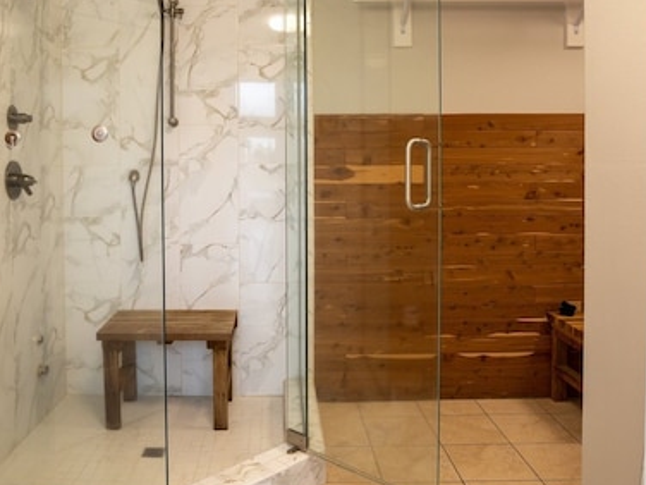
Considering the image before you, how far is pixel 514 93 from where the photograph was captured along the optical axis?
309 centimetres

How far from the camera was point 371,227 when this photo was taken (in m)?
2.22

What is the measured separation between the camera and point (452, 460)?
8.64 ft

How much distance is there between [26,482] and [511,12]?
10.4 feet

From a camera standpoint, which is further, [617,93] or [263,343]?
[263,343]

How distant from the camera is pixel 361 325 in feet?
7.55

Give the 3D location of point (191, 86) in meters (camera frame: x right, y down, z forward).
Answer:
(-0.69, -0.81, 2.78)

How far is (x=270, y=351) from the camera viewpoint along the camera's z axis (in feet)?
9.91

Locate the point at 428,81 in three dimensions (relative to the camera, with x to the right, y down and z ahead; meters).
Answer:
(0.38, -0.58, 1.94)

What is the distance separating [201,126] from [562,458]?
7.59 ft

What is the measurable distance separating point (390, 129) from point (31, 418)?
178cm

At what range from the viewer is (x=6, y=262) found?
212 centimetres

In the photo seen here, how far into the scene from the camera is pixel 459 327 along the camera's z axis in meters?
3.24

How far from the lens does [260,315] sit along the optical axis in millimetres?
2994

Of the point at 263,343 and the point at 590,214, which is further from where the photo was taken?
the point at 263,343

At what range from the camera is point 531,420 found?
3017 millimetres

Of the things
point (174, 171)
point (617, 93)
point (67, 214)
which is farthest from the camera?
point (174, 171)

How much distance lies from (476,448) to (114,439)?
5.31ft

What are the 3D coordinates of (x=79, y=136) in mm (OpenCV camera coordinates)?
(-930, -407, 2045)

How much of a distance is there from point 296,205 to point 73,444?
1.28m

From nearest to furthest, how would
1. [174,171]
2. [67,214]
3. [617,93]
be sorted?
[617,93], [67,214], [174,171]

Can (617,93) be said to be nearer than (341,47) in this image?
Yes

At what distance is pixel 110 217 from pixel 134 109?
443 millimetres
